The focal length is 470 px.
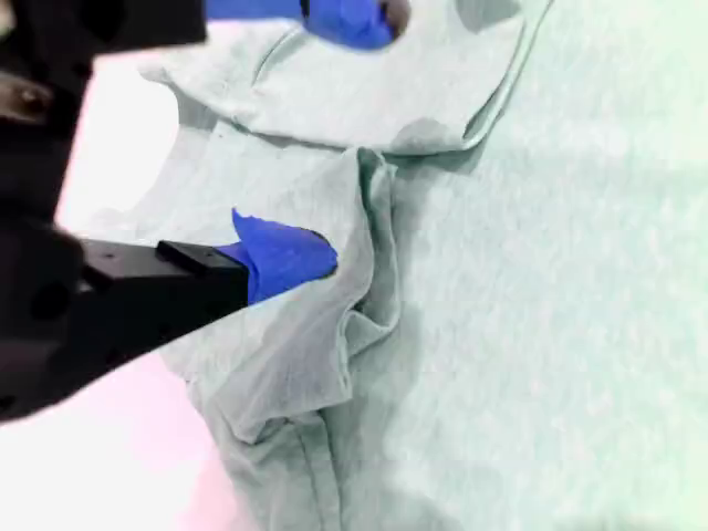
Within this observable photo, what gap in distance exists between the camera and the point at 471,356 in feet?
0.402

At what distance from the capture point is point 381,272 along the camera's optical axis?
144 millimetres

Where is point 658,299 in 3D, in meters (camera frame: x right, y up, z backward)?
(0.059, -0.010, -0.103)

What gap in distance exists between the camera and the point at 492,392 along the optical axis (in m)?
0.117

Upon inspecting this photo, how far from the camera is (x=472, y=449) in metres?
0.115

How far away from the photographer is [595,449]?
10.1cm

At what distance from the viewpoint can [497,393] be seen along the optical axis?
0.116 meters

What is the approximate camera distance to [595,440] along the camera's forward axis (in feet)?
0.332

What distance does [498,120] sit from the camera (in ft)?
0.456

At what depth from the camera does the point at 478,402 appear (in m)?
0.118
